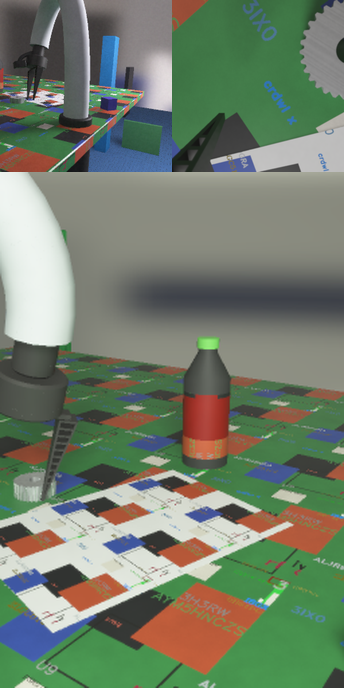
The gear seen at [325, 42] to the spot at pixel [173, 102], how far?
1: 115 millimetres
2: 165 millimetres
1

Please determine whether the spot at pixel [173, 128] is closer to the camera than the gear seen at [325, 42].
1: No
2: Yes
1

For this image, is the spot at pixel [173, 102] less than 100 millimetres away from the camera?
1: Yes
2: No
2

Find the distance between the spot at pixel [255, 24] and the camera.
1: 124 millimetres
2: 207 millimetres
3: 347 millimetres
1

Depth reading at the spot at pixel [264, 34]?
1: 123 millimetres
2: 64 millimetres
1

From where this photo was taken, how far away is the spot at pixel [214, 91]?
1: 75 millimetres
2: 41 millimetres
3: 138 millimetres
3

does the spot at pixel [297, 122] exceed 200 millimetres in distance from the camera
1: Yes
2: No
2

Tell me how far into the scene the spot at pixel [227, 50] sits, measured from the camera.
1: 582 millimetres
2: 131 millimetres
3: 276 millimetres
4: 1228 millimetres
2

